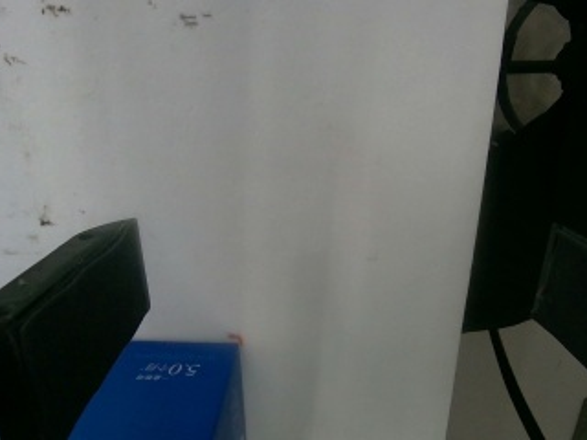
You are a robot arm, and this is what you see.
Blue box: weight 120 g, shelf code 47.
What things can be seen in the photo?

A white surface with dark marks, a blue box, a black gripper finger, and some dark objects with a black cable at the right.

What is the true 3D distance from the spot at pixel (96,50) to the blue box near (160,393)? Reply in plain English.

They're about 7.3 inches apart.

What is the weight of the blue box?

The blue box weighs 120 g.

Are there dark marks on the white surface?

Yes, there are.

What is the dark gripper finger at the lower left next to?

It is next to a blue box with pale printing on it.

